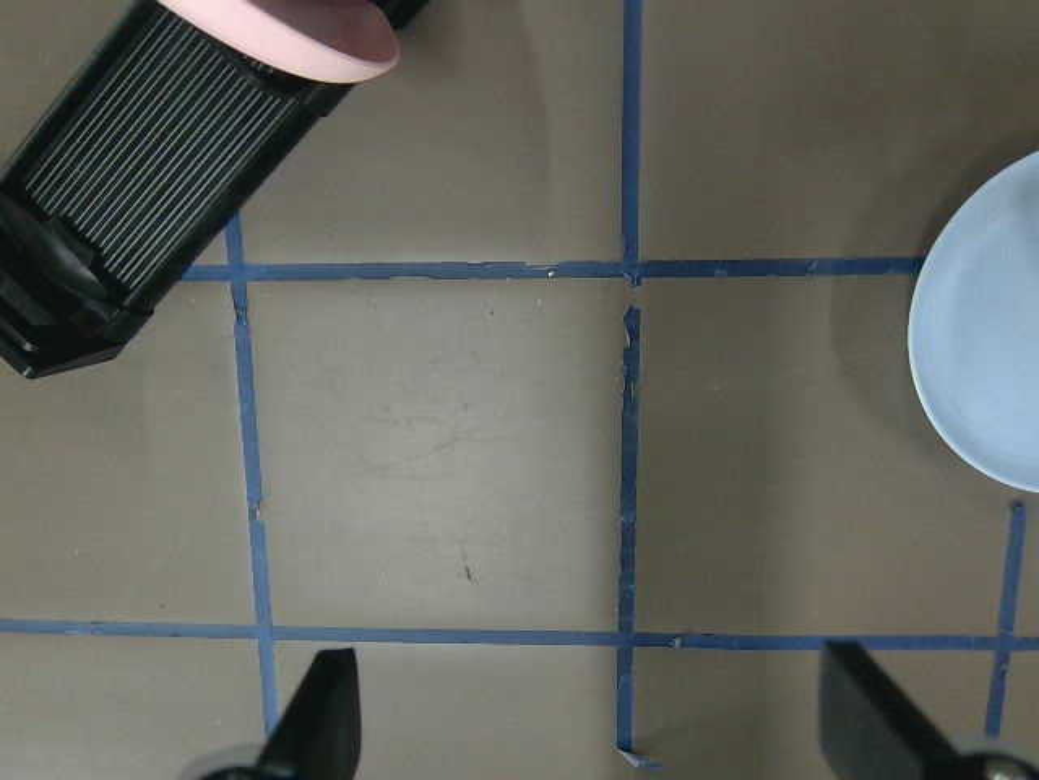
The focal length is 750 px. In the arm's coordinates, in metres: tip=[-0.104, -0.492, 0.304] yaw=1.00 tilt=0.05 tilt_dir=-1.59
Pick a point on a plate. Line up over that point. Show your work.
Plate: pixel (976, 296)
Spot straight below the gripper: (570, 414)
Error right in the image ~ 0.239 m
Error up in the image ~ 0.069 m
Image right, in the arm's axes = (cos(yaw), sin(yaw)) = (cos(1.00), sin(1.00)) = (0.540, 0.841)
Image up, in the arm's axes = (-sin(yaw), cos(yaw)) = (-0.841, 0.540)
Move = error right * image right + error up * image up = 0.239 * (0.540, 0.841) + 0.069 * (-0.841, 0.540) = (0.071, 0.238) m
New position = tip + move = (-0.104, -0.492) + (0.071, 0.238) = (-0.033, -0.254) m
Distance to move = sqrt(0.071**2 + 0.238**2) = 0.248 m
Already lined up (within 0.02 m)? 0.248 >= 0.02, so no
